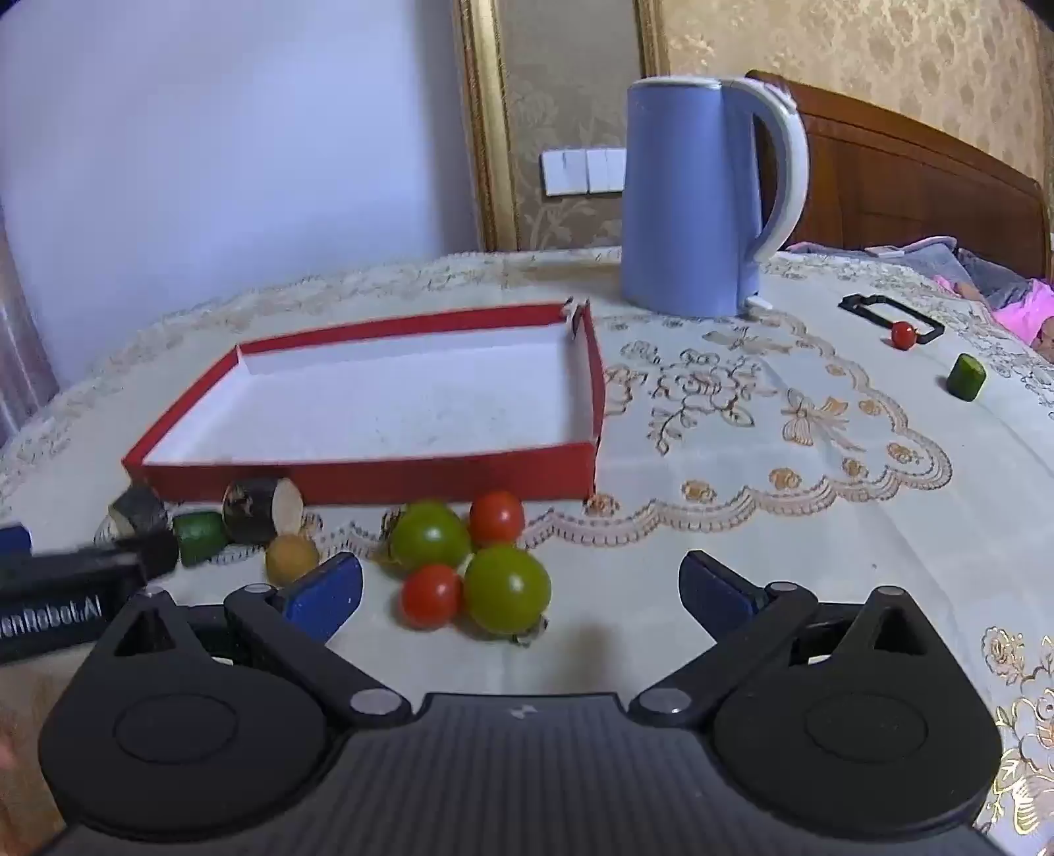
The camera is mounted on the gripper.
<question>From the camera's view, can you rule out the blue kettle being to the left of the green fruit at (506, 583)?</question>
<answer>Yes.</answer>
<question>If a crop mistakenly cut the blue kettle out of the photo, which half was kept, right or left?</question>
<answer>Left.</answer>
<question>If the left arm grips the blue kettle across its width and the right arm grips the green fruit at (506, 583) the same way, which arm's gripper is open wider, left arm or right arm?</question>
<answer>Left arm.</answer>
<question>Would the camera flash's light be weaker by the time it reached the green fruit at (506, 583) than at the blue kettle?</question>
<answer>No.</answer>
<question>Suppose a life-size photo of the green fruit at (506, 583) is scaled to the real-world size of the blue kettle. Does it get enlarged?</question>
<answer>Yes.</answer>
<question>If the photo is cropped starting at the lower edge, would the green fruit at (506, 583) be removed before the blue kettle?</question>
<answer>Yes.</answer>
